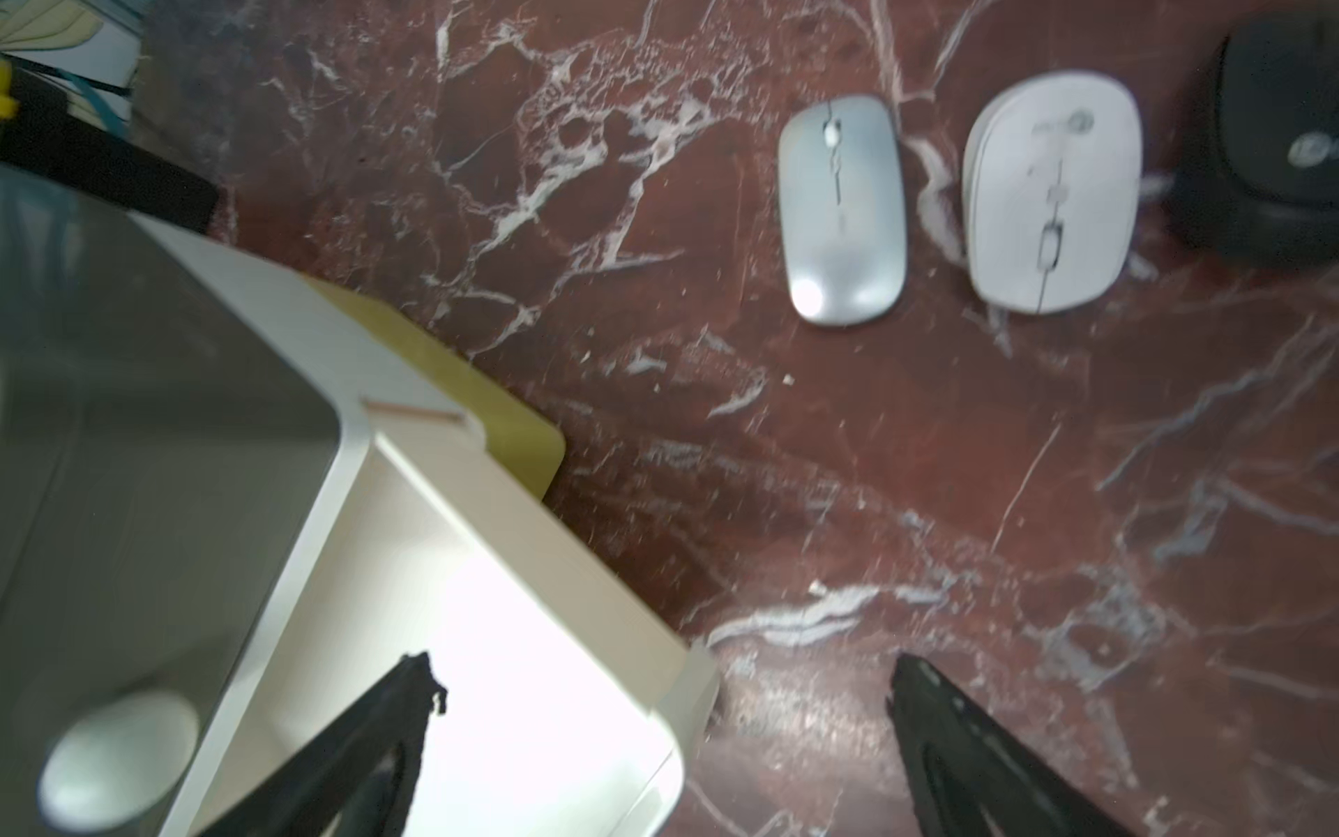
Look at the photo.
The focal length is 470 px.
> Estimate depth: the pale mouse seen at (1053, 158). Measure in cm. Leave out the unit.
19.4
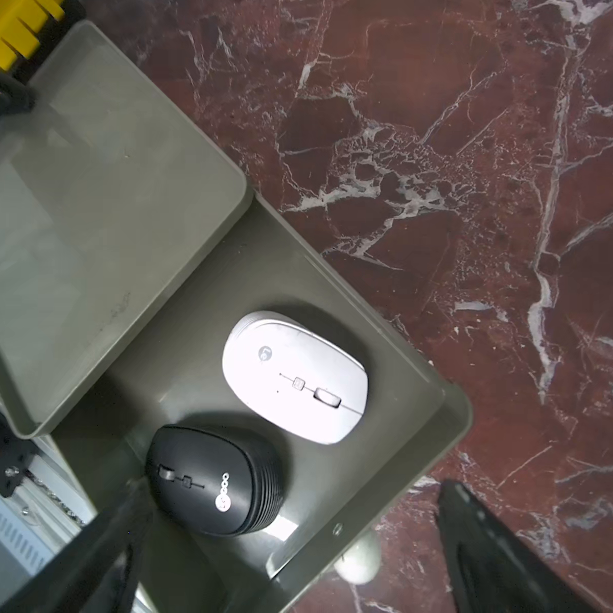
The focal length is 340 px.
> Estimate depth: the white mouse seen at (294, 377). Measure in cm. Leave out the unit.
20.9
